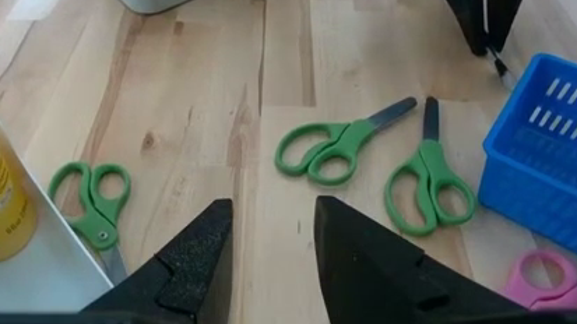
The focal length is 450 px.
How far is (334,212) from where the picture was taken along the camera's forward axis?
0.098 metres

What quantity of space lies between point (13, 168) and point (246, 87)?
0.192m

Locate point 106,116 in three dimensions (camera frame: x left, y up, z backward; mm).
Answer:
(145, 36, -345)

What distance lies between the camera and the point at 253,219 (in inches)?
11.74

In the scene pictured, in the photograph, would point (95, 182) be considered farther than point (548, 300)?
Yes

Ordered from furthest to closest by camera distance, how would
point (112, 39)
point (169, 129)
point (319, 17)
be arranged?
point (319, 17), point (112, 39), point (169, 129)

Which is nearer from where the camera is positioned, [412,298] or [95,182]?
[412,298]

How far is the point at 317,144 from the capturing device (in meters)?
0.337

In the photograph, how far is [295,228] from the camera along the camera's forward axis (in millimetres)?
297

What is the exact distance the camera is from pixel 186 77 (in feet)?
1.241

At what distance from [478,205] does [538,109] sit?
3.67 inches

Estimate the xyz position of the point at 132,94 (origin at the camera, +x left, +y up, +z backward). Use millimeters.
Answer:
(131, 56, -362)

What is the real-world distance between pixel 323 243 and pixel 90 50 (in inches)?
14.57

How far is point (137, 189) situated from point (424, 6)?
0.333 meters

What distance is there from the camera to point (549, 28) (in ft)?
1.466

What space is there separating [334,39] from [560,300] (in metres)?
0.262

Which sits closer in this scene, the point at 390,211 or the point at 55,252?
the point at 55,252

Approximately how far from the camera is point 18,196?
0.818 feet

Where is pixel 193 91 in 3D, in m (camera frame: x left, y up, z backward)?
(0.079, 0.059, -0.368)

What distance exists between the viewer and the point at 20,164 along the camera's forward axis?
9.65 inches

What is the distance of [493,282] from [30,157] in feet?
1.054

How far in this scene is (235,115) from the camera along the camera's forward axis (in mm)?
355

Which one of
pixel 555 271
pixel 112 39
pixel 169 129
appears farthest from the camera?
pixel 112 39
